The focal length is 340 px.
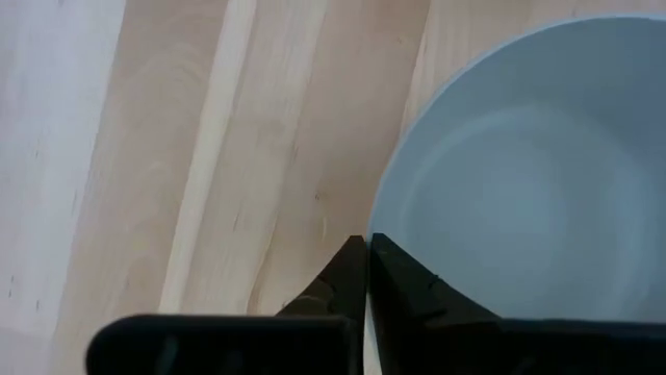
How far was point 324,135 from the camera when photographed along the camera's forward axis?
6.37 inches

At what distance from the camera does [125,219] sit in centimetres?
16.1

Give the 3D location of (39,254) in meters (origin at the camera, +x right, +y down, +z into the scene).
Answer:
(-0.144, 0.031, 0.161)

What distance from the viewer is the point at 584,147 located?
0.145 m

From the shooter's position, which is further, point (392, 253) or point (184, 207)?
point (184, 207)

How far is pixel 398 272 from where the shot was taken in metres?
0.077

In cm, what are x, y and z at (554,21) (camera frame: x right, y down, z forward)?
(10.6, -8.2, 16.2)

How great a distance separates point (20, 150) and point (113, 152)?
0.145 ft

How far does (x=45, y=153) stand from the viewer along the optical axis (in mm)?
159

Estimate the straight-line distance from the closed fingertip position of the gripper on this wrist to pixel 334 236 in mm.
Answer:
55

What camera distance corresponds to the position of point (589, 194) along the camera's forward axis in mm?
150

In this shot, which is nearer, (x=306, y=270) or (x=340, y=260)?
(x=340, y=260)

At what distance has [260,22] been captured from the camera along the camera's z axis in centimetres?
16.0

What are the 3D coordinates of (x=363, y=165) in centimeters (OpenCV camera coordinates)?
(1.3, -1.2, 16.2)

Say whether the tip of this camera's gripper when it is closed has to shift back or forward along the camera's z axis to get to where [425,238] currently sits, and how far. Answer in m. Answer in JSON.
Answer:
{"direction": "forward", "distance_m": 0.041}

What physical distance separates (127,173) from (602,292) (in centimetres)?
22.8

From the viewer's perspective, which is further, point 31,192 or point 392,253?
point 31,192

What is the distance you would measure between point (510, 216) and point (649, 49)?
0.251 feet

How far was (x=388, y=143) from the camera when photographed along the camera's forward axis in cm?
16.2

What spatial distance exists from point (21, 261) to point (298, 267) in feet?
0.438

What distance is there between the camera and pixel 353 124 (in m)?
0.162

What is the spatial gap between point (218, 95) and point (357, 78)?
0.220 ft

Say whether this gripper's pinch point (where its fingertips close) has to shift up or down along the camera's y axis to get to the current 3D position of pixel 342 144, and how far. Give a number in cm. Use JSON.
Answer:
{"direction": "up", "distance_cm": 4.1}

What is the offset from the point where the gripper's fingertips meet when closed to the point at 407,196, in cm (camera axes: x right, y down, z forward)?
(2.1, -1.7, 3.6)

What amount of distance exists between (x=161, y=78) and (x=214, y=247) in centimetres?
8.5
